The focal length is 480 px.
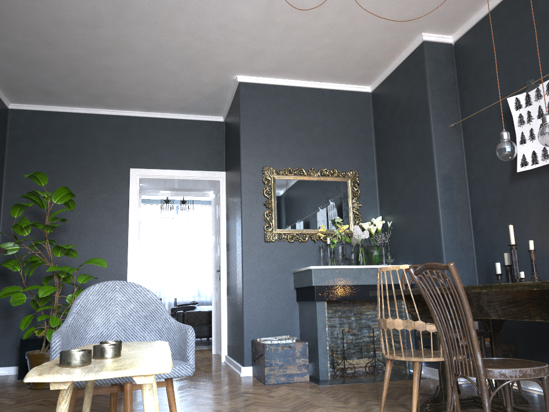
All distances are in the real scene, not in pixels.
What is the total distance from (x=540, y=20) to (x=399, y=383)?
290 centimetres

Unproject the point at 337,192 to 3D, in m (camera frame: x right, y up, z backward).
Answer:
(0.66, 0.22, -4.99)

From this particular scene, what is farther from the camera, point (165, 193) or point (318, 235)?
point (165, 193)

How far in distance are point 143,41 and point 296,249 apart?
2.42 metres

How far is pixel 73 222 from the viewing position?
17.8 ft

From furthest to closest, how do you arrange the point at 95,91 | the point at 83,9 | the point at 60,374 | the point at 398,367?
the point at 95,91, the point at 398,367, the point at 83,9, the point at 60,374

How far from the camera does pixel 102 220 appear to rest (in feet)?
18.0

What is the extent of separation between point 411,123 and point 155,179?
3.20 meters

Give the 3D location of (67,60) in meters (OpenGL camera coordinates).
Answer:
(-1.98, 1.46, -4.55)

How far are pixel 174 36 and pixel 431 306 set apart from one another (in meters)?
3.29

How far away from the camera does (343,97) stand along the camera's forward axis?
5.24 metres

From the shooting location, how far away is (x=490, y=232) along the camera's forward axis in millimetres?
3828

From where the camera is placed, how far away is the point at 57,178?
547 cm

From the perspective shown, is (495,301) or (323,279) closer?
(495,301)

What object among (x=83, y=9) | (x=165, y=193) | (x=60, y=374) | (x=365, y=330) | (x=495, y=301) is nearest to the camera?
(x=60, y=374)

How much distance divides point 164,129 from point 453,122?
11.1 ft

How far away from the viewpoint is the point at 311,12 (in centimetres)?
390

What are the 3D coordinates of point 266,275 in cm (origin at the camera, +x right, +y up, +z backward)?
(-8, -61, -468)

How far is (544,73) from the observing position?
3.31m

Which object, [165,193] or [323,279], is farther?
[165,193]

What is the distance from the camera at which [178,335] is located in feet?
7.80

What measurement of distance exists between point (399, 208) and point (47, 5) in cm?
352

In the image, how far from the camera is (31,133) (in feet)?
18.0
